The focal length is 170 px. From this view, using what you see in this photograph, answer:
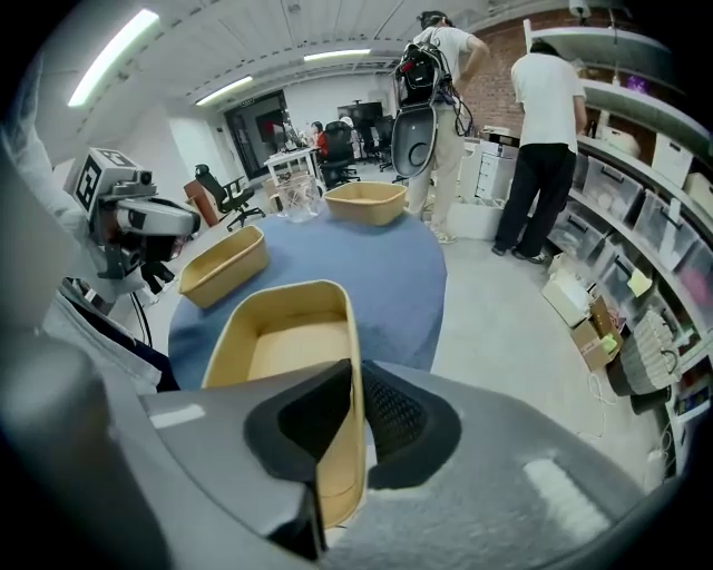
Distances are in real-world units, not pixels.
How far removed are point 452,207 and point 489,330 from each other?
92.2 centimetres

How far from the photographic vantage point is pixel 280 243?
12.27 inches

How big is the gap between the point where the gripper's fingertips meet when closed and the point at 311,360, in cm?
4.3

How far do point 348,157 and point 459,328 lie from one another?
292.2 centimetres

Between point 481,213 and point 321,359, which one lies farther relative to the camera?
point 481,213

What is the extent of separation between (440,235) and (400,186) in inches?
43.18

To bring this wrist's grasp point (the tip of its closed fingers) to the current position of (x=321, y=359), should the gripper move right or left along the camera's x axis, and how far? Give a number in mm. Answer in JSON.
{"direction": "left", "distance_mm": 23}

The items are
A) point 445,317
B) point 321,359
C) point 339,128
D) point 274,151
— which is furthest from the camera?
point 339,128

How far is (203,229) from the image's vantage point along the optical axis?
2525 millimetres

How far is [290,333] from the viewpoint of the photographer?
0.146 meters

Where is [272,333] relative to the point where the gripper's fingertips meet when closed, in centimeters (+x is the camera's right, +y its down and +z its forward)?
(-7.4, -0.2, 4.0)

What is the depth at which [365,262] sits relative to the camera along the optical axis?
0.232 m

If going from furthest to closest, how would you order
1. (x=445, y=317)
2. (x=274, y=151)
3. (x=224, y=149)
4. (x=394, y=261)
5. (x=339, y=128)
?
(x=224, y=149) > (x=339, y=128) > (x=274, y=151) > (x=445, y=317) > (x=394, y=261)

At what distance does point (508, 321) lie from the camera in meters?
0.738

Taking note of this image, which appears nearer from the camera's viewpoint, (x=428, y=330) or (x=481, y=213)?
(x=428, y=330)

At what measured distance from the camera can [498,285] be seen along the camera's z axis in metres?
0.905

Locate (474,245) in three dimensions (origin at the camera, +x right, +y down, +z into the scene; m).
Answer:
(0.949, -0.283, 1.197)

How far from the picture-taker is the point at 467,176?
5.259 ft

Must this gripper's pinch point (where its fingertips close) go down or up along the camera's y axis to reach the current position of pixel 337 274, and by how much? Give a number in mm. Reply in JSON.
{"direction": "up", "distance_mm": 61}

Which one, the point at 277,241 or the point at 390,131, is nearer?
the point at 277,241

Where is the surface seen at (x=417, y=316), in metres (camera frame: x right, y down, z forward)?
(0.061, 0.037, 0.163)

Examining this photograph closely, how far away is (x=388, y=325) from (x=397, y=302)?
30 mm

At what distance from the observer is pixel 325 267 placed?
23.6 cm

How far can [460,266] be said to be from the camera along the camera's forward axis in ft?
3.500

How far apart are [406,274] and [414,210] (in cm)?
137.2

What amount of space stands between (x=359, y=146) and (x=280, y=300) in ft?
16.654

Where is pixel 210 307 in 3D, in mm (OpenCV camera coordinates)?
(-231, 43, 214)
